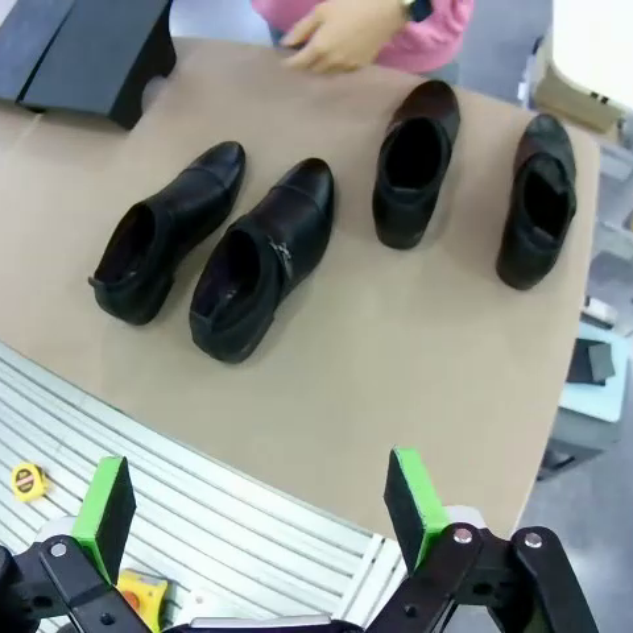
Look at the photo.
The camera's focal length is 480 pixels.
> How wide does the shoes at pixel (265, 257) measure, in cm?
9.5 centimetres
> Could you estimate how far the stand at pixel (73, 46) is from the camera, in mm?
673 millimetres
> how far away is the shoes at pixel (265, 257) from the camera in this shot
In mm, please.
473 millimetres
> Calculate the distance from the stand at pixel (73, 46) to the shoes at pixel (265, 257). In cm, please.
54.7 centimetres
